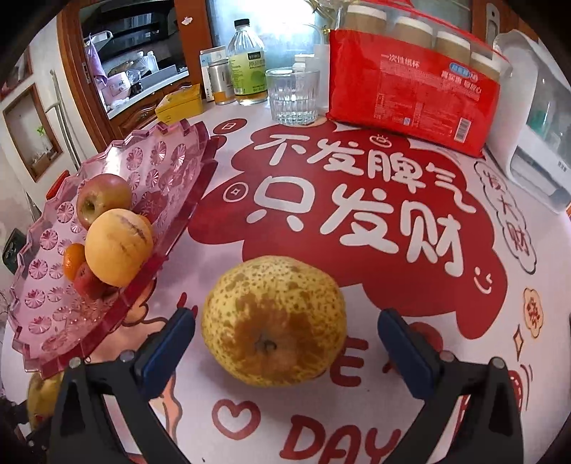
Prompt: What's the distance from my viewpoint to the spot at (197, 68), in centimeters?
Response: 38.9

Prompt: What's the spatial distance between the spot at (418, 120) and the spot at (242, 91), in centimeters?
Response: 32.6

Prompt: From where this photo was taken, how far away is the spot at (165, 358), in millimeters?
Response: 71

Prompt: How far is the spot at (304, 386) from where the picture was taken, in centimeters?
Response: 10.8

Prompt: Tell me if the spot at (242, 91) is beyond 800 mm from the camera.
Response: Nope

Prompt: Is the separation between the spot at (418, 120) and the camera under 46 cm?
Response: Yep

